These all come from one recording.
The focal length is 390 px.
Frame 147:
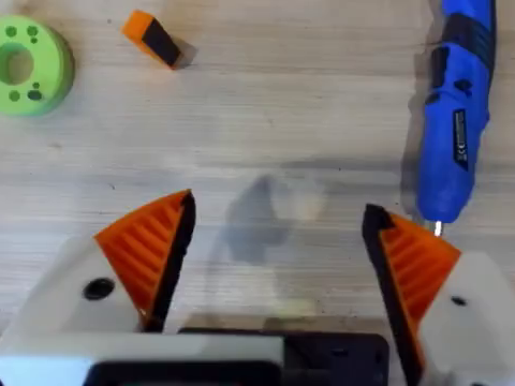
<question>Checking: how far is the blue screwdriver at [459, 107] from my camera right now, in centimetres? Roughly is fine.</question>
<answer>32 cm</answer>
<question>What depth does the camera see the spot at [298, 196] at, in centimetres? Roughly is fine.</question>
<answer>37 cm</answer>
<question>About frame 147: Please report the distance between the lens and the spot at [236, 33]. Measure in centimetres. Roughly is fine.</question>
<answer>36 cm</answer>
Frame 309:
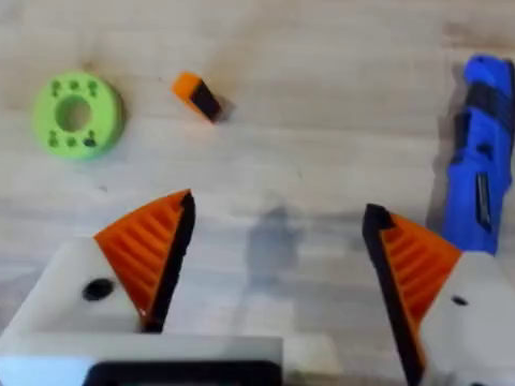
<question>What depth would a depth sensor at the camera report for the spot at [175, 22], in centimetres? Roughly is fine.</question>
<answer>41 cm</answer>
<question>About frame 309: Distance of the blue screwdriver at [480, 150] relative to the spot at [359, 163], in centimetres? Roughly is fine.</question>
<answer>11 cm</answer>
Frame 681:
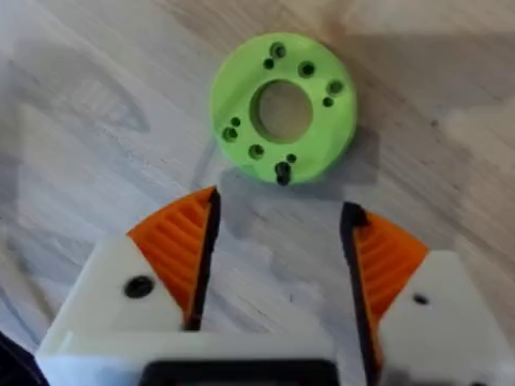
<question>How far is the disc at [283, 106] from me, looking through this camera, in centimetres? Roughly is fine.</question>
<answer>24 cm</answer>
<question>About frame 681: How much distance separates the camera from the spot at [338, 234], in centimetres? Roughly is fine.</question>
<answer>26 cm</answer>
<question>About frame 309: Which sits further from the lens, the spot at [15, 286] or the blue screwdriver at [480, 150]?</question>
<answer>the spot at [15, 286]</answer>
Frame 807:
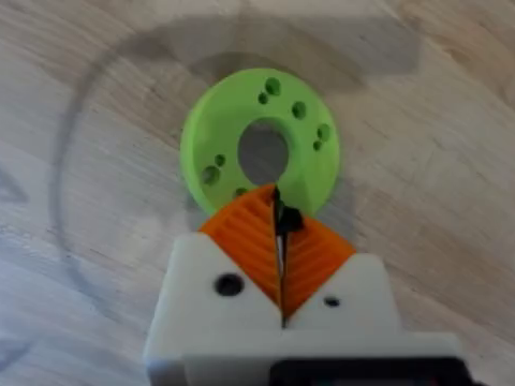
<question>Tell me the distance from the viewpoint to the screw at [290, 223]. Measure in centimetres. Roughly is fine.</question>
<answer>18 cm</answer>
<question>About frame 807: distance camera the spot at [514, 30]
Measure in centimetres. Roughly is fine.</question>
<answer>23 cm</answer>
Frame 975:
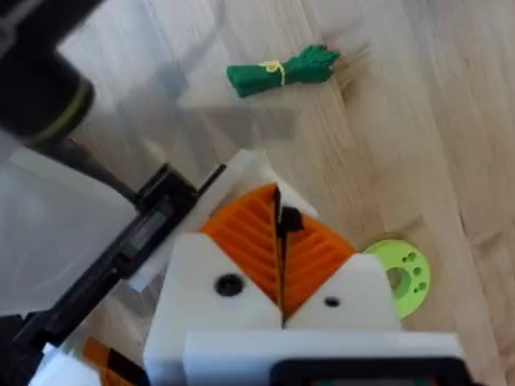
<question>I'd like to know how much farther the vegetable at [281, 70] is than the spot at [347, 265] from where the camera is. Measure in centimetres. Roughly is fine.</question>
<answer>19 cm</answer>
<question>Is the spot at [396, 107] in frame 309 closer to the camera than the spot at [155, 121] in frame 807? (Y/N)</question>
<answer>N</answer>
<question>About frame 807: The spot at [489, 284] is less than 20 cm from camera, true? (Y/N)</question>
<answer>N</answer>
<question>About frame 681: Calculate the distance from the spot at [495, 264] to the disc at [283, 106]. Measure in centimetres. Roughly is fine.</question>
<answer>17 cm</answer>
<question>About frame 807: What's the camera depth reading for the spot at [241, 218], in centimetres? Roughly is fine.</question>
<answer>18 cm</answer>
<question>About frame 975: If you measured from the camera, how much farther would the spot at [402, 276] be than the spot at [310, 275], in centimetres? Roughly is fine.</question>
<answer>27 cm</answer>
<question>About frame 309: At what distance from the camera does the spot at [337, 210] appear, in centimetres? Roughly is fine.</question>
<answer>38 cm</answer>
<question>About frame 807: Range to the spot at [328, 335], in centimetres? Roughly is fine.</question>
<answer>11 cm</answer>
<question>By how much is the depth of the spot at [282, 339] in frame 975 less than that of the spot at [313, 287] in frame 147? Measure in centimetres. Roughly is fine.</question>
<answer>26 cm</answer>
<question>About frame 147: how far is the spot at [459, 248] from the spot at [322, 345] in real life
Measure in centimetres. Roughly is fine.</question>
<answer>16 cm</answer>
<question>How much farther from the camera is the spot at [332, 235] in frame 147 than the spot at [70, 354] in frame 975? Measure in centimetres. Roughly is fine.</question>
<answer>17 cm</answer>
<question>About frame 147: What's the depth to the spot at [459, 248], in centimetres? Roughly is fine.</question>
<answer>36 cm</answer>
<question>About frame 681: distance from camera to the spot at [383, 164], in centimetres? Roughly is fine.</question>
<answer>24 cm</answer>
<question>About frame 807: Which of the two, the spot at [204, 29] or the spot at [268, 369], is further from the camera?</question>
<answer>the spot at [204, 29]</answer>
